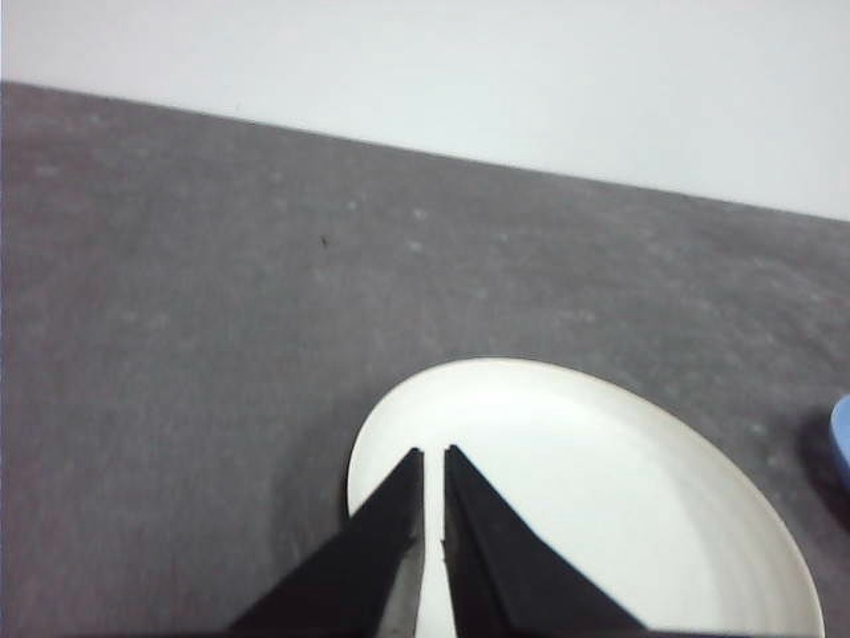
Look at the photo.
Would you say the white plate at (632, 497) is less than 500 millimetres from the gripper's fingertips?

Yes

